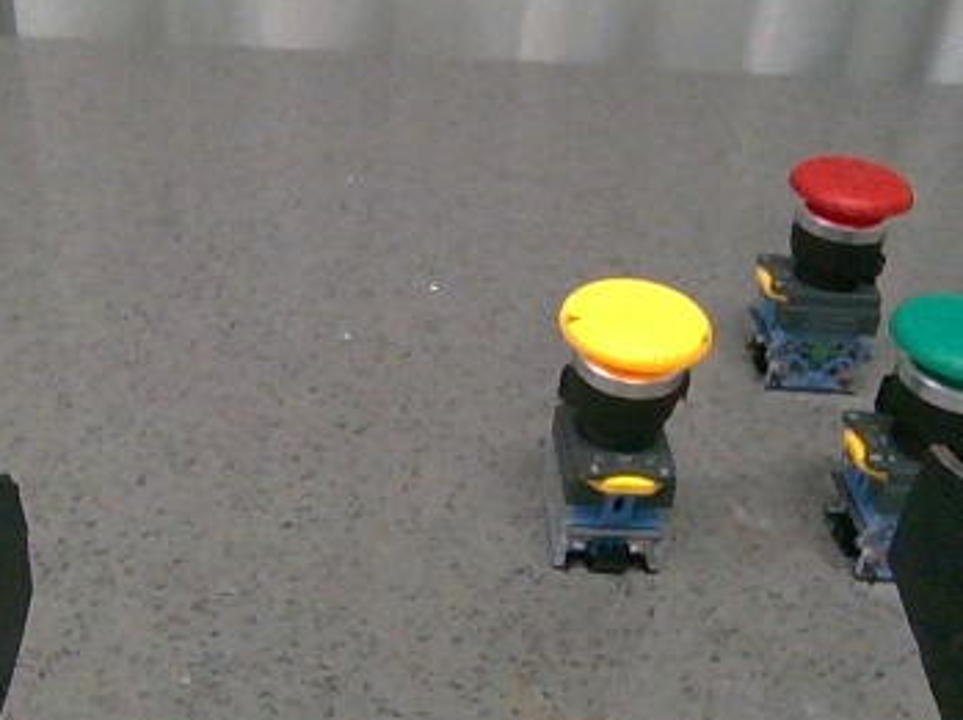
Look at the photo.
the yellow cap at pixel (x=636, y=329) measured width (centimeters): 3.8
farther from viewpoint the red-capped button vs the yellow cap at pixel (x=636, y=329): red-capped button
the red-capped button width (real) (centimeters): 3.7
